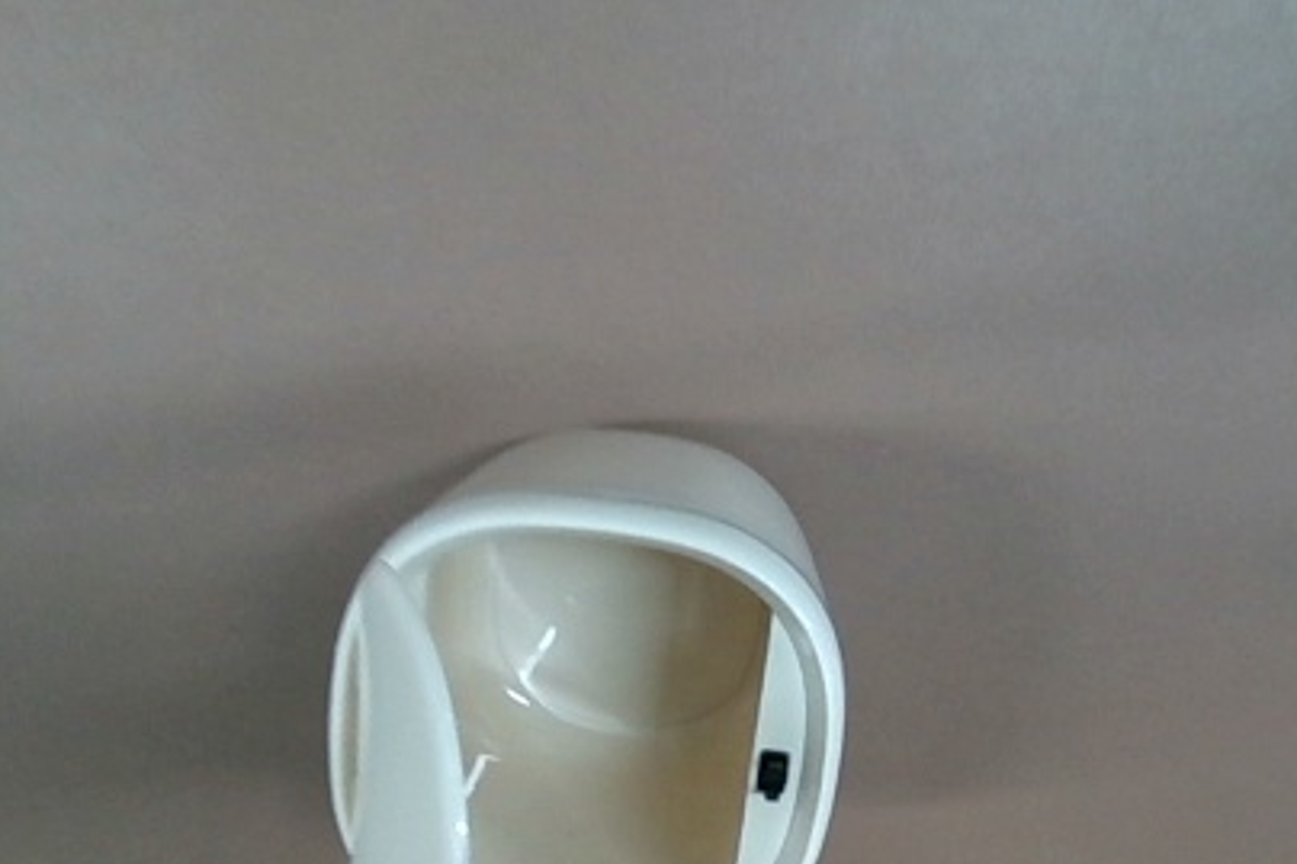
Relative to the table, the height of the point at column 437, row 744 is 14.4 cm.
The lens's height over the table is 42.3 cm.
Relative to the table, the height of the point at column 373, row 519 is 0.0 cm.
